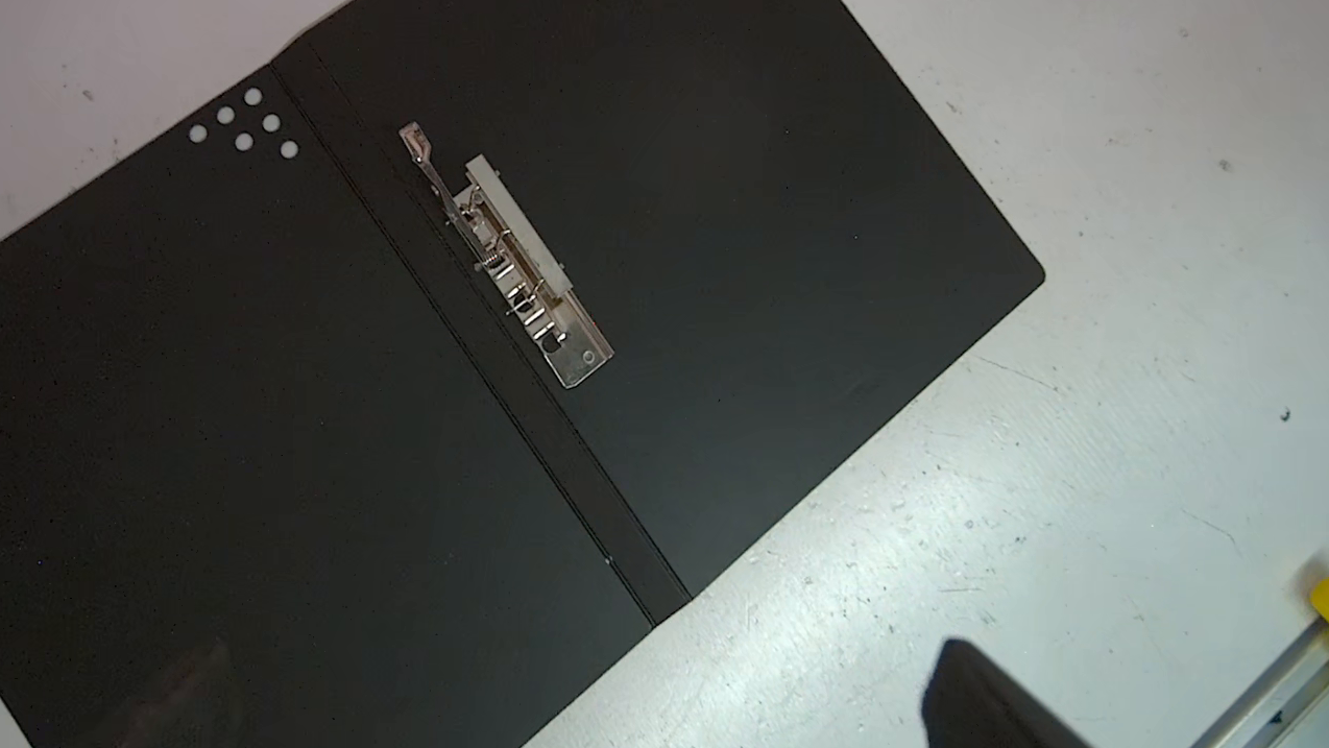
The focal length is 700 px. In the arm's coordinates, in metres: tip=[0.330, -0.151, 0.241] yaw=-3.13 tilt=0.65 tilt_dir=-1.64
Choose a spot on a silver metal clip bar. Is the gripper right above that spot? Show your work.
Silver metal clip bar: pixel (510, 250)
Where the gripper would land: (527, 512)
Gap right in the image ≈ -0.009 m
Gap up in the image ≈ 0.112 m
Image right, in the arm's axes = (cos(yaw), sin(yaw)) = (cos(-3.13), sin(-3.13)) = (-1.000, -0.012)
Image up, in the arm's axes = (-sin(yaw), cos(yaw)) = (0.012, -1.000)
Move = gap right × image right + gap up × image up = -0.009 × (-1.000, -0.012) + 0.112 × (0.012, -1.000) = (0.010, -0.112) m
New position = tip + move = (0.330, -0.151) + (0.010, -0.112) = (0.340, -0.263) m
Distance to move = √(0.010² + (-0.112)²) = 0.112 m
Lined up (within 0.02 m)? 0.112 ≥ 0.02, so no
